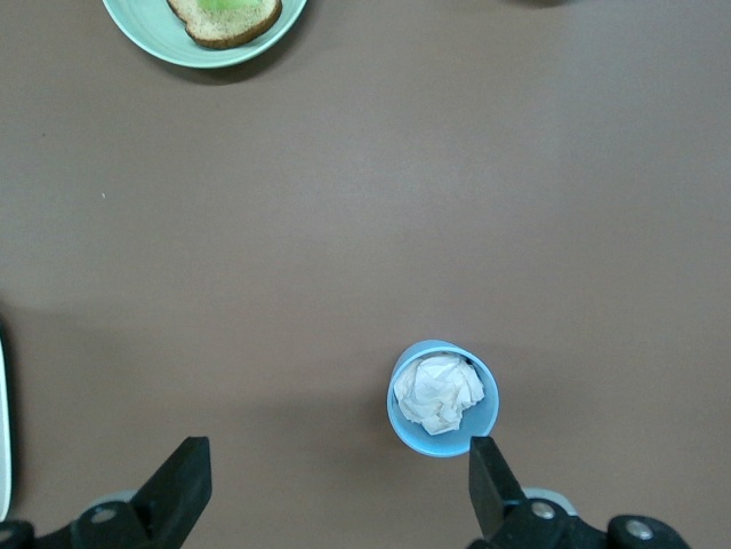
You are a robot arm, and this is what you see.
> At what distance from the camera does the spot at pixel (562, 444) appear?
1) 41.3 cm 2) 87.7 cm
1
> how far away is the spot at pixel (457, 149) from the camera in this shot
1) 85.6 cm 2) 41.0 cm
2
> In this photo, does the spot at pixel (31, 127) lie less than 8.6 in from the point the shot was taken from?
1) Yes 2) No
2
